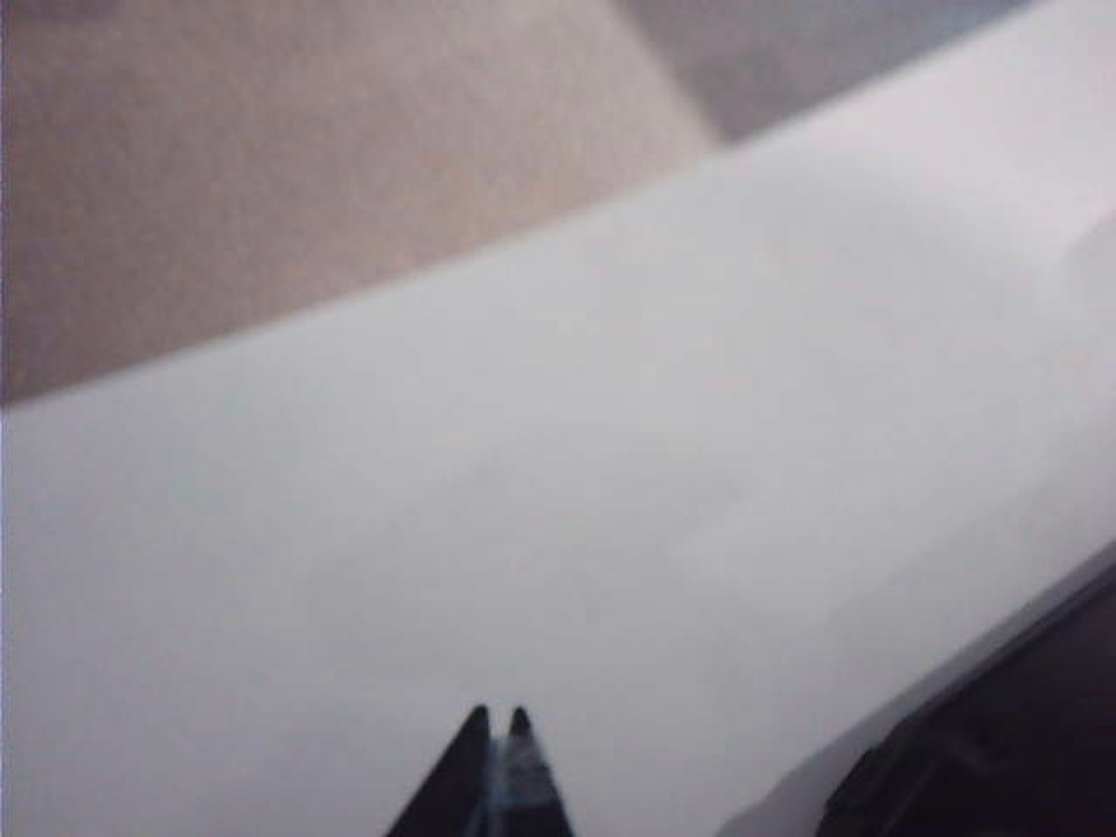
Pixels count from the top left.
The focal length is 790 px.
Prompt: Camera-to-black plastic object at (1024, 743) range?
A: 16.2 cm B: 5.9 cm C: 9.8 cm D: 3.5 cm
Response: A: 16.2 cm

